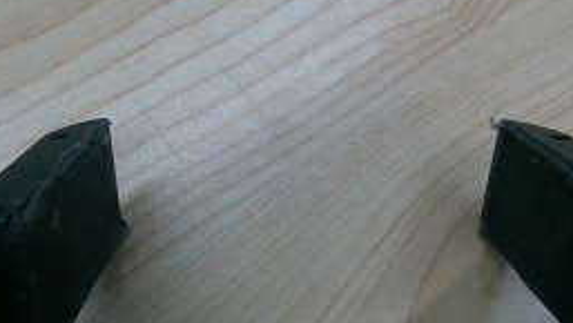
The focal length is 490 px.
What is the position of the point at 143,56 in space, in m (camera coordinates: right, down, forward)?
(-0.036, -0.027, 0.121)

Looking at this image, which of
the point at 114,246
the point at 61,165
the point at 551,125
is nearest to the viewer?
the point at 61,165

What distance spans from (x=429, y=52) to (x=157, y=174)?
74mm

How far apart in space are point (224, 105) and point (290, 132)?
18 millimetres

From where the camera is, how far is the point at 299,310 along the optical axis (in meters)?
0.098

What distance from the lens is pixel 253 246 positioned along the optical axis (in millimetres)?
103

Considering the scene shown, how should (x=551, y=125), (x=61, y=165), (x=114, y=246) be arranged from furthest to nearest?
1. (x=551, y=125)
2. (x=114, y=246)
3. (x=61, y=165)

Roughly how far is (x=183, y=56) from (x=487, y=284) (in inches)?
3.45

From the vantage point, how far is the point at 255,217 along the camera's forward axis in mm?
106

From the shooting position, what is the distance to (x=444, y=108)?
4.66 inches

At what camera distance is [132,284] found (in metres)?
0.099

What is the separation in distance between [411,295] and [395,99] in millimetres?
47

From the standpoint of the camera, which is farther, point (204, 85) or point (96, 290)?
point (204, 85)

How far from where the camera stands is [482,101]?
0.119m

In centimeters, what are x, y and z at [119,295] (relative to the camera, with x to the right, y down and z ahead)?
(-3.5, 2.8, 9.8)

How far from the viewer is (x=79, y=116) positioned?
0.374ft

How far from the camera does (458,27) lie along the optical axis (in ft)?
0.422

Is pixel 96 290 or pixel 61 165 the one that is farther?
pixel 96 290

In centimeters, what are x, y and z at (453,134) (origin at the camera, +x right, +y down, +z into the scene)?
(3.9, -0.6, 11.6)

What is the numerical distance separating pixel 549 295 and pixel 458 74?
0.060 meters

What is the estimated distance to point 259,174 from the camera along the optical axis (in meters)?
0.110

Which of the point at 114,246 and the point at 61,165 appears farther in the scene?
the point at 114,246

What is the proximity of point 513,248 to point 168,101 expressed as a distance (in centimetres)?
8.1
